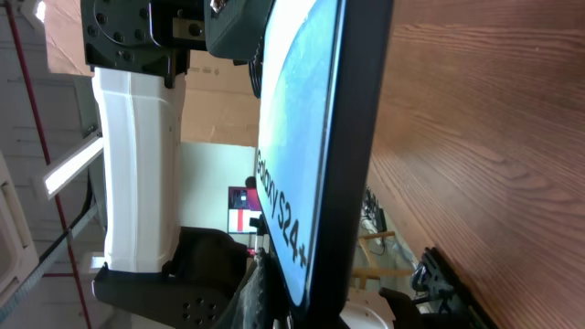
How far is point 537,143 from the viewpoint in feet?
1.170

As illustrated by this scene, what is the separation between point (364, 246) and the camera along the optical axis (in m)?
2.293

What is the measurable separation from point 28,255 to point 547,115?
3.216 meters

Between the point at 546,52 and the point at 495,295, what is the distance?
319 mm

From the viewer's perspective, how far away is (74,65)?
0.695 meters

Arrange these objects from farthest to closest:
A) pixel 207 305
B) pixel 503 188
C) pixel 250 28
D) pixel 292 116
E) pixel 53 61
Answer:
pixel 53 61, pixel 503 188, pixel 207 305, pixel 250 28, pixel 292 116

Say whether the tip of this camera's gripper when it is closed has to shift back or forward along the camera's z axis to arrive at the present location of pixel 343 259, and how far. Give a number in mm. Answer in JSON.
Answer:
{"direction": "back", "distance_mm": 45}

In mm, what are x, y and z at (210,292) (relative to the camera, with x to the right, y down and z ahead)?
(-75, 122, 279)

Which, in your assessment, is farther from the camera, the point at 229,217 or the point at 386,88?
the point at 229,217

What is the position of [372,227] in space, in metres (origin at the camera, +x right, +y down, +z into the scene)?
(0.762, 0.591, 2.744)

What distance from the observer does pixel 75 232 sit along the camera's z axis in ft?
10.556

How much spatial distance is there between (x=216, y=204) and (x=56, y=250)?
160.1cm

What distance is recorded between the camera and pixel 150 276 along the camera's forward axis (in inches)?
10.86

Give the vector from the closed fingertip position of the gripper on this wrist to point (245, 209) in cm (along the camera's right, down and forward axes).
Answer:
(-43.7, 42.1, 281.9)

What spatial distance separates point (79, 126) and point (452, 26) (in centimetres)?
351.1

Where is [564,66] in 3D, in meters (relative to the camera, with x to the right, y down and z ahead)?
(0.308, -0.109, 0.330)

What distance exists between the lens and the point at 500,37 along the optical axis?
1.371 ft

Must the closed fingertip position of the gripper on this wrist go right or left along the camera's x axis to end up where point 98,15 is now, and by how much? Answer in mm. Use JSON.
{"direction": "left", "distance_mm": 127}

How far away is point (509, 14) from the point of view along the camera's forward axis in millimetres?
406

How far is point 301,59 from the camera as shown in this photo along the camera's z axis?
0.060 meters

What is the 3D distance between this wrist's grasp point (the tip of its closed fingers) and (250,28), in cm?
8.2

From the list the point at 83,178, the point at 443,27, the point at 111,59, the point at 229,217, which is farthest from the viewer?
the point at 83,178

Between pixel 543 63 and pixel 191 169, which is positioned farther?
pixel 191 169

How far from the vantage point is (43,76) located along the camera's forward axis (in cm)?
279.0

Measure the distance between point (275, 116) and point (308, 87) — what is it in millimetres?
29

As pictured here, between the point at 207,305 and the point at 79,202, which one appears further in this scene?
the point at 79,202

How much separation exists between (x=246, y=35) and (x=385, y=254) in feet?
8.835
